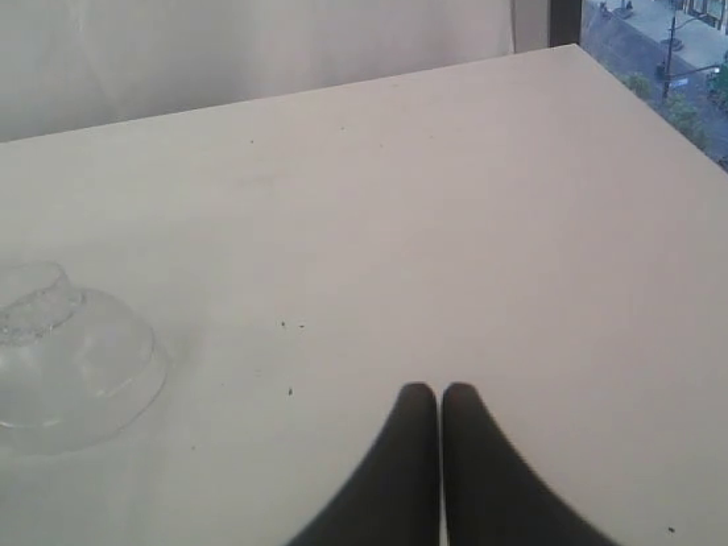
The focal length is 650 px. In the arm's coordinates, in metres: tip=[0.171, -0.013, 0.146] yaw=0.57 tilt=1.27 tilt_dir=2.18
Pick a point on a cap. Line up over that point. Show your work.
Cap: pixel (66, 359)
Spot straight below the gripper: below the image
Gap right in the image ≈ -0.195 m
Gap up in the image ≈ 0.168 m
Image right, in the arm's axes = (cos(yaw), sin(yaw)) = (cos(0.57), sin(0.57)) = (0.842, 0.540)
Image up, in the arm's axes = (-sin(yaw), cos(yaw)) = (-0.540, 0.842)
Move = gap right × image right + gap up × image up = -0.195 × (0.842, 0.540) + 0.168 × (-0.540, 0.842) = (-0.255, 0.036) m
Target = tip + move = (0.171, -0.013) + (-0.255, 0.036) = (-0.084, 0.023) m
Length of the move = √((-0.255)² + 0.036²) = 0.258 m
Lined up before moving (within 0.02 m)? 0.258 ≥ 0.02, so no
